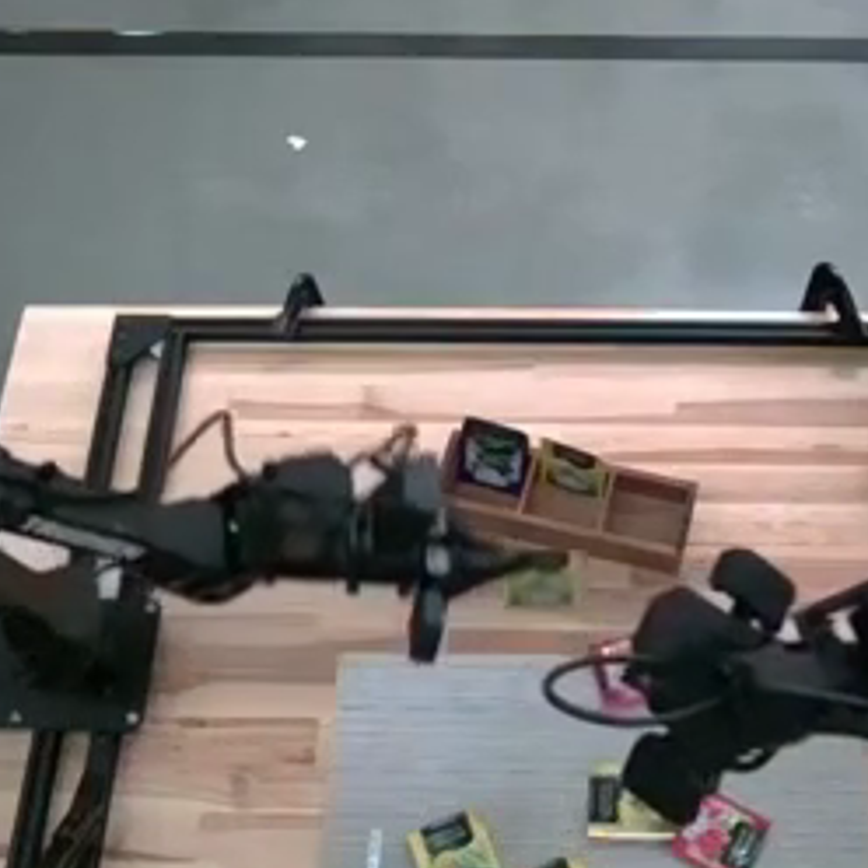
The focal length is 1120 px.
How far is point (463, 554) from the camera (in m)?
0.885
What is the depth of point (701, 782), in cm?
72.0
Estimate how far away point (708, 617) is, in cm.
70.4
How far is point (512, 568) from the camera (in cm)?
91.3
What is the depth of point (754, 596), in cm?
76.3
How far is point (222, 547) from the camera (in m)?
0.836
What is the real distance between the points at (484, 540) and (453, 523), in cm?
3.3
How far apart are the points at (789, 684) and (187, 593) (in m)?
0.477
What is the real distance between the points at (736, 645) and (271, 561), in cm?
37.2
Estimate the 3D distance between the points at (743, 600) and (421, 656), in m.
0.252
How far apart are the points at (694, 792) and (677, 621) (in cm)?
11.5
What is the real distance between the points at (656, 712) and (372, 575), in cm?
26.2
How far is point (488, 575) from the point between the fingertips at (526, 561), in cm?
3.5
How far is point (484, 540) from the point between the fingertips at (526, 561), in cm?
4.0
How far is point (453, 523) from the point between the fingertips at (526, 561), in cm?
7.1
